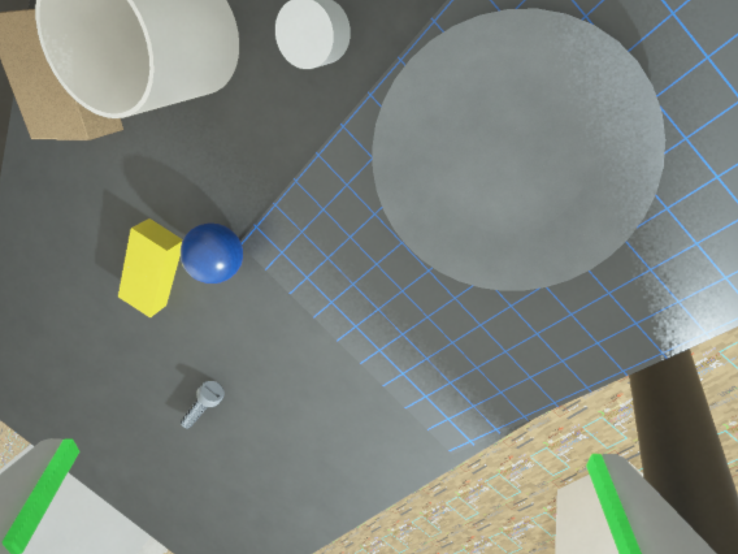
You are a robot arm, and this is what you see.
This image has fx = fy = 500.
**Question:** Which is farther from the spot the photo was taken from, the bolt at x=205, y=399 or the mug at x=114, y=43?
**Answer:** the bolt

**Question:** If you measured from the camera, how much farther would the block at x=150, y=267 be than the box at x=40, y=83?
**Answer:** about 0.084 m

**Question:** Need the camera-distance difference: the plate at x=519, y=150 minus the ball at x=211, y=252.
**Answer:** about -0.084 m

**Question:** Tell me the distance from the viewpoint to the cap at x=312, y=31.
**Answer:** about 0.344 m

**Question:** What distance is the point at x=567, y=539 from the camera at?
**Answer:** about 1.461 m

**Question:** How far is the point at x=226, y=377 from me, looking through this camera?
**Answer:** about 0.597 m

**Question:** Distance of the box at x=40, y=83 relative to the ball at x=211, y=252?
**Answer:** about 0.201 m

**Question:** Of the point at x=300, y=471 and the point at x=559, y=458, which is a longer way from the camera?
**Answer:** the point at x=559, y=458

